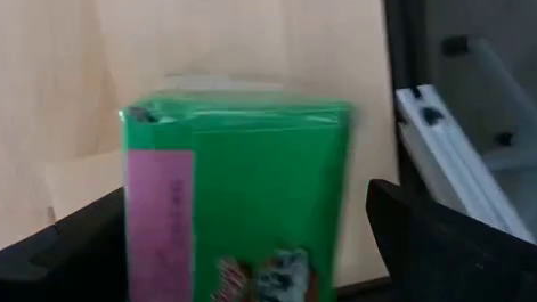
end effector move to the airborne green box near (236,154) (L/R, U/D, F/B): left by 0.9 cm, up by 2.4 cm, back by 2.3 cm
